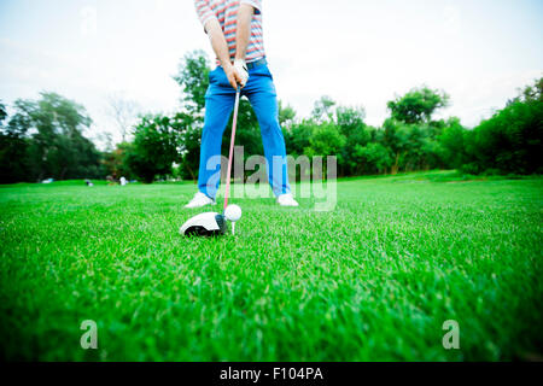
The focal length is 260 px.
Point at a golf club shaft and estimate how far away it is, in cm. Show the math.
Pixel: (232, 147)
Endpoints: (225, 208), (238, 86)
Size in the image = sqrt((238 - 225)^2 + (208 - 86)^2) = 123 px
True size ≈ 65.2 cm
Depth = focal length * true size / size in the image = 260 * 65.2 / 123 = 137.8 cm
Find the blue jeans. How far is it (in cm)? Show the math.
Pixel: (220, 122)
Endpoints: (214, 198), (249, 70)
Size in the image = sqrt((249 - 214)^2 + (198 - 70)^2) = 133 px
True size ≈ 82.1 cm
Depth = focal length * true size / size in the image = 260 * 82.1 / 133 = 160.5 cm
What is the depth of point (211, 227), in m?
0.847
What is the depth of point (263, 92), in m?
1.624
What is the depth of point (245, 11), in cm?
141.3
